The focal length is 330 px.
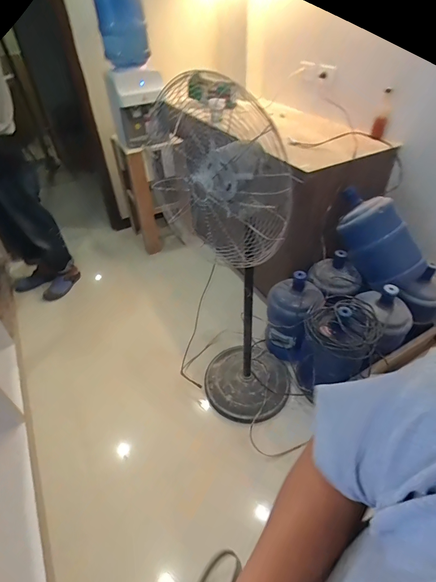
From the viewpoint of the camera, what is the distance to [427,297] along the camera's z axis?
4.871 feet

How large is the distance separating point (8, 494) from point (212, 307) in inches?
41.83

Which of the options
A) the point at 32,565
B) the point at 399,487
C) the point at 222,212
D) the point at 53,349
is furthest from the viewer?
the point at 53,349

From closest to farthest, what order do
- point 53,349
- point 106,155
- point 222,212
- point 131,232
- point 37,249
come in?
point 222,212, point 53,349, point 37,249, point 106,155, point 131,232

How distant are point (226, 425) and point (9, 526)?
808mm

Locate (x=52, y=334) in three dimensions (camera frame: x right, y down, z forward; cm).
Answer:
(-88.8, 23.5, 175.7)

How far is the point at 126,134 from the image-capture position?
203.9 centimetres

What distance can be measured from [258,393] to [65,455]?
0.807 m

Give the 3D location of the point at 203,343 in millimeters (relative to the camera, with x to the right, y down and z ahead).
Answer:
(-75, 273, 1694)

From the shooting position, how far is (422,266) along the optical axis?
143.1 centimetres

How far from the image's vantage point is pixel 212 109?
197.7 cm

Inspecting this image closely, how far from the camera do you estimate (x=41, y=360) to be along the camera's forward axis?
64.35 inches

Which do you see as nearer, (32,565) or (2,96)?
(32,565)

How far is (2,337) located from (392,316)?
174.2 centimetres

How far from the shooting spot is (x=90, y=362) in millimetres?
1564

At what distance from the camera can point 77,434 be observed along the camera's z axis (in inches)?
49.86

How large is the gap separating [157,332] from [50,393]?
538mm

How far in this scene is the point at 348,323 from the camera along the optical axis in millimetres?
1263

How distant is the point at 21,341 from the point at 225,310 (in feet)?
3.566

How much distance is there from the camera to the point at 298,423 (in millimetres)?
1386

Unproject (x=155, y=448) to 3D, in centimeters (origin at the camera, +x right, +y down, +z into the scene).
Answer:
(-23.9, 60.6, 125.7)

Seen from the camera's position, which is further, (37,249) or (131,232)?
(131,232)

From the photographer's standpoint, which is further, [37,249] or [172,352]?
[37,249]
